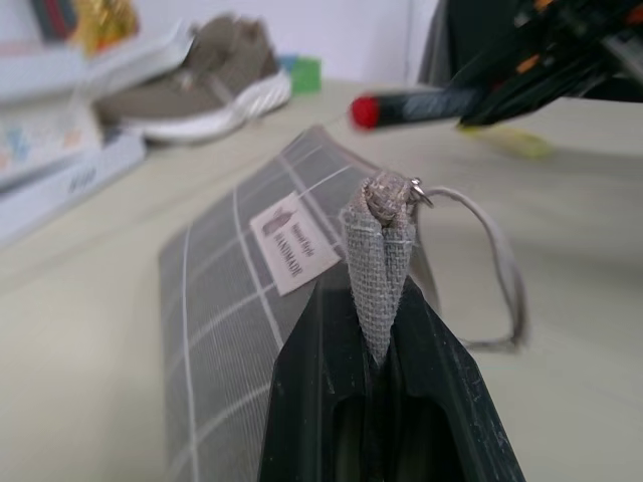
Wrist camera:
How far is point column 285, row 313 from where the picture was taken?
Answer:
127 millimetres
Point column 293, row 343 or point column 201, row 251, which one's closer?
Answer:
Point column 293, row 343
How long would a straight line from point column 281, row 360 to point column 235, row 417 be?
Answer:
69 millimetres
Based on this photo, what's the distance between point column 201, row 251 and point column 265, row 335?
Answer:
91 millimetres
